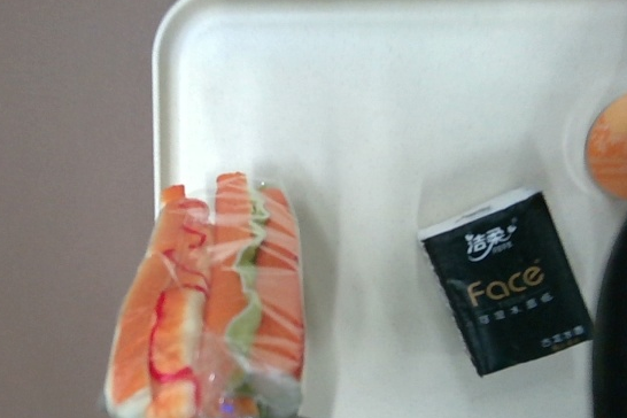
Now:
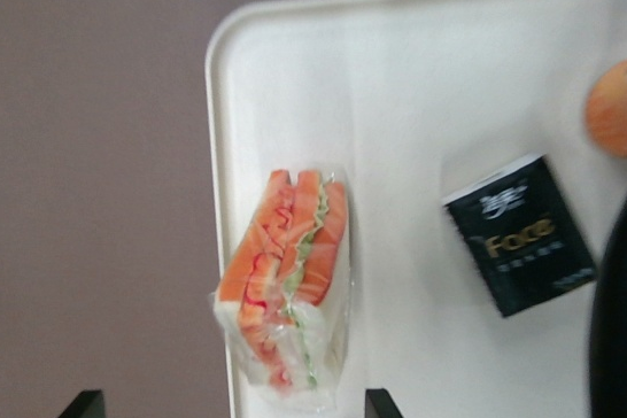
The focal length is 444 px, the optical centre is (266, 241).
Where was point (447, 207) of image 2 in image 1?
[424, 242]
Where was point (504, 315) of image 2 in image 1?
[481, 373]
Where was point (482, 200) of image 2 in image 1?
[466, 238]
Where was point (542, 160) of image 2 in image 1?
[537, 197]
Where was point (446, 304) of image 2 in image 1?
[414, 351]
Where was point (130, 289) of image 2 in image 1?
[53, 307]
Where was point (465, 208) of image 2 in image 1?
[445, 246]
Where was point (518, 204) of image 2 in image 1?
[506, 247]
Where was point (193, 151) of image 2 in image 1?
[135, 151]
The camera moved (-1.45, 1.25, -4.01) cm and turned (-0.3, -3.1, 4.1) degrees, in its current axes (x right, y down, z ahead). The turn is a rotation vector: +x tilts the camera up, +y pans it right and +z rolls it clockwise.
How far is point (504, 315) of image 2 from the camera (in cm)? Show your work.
Match in image 1: (481, 373)
Lens distortion: small
Corrected for the turn = (481, 373) rotated by (0.3, 3.1, -4.1) degrees = (520, 357)
Shift in y = 357 - 315 = 42 px
Pixels from centre = 357 - 241 = 116 px
Depth = (focal length · move down - pixels from centre · move ahead) / shift = (444 · 1.25 - 116 · (-4.01)) / 42 = (555 - (-465.16)) / 42 = 1020.16 / 42 = 24.3 cm
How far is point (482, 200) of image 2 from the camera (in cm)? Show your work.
Match in image 1: (466, 238)
Lens distortion: small
Corrected for the turn = (466, 238) rotated by (0.3, 3.1, -4.1) degrees = (495, 220)
Shift in y = 220 - 200 = 20 px
Pixels from centre = 220 - 241 = -21 px
Depth = (focal length · move down - pixels from centre · move ahead) / shift = (444 · 1.25 - (-21) · (-4.01)) / 20 = (555 - 84.21) / 20 = 470.79 / 20 = 23.5 cm
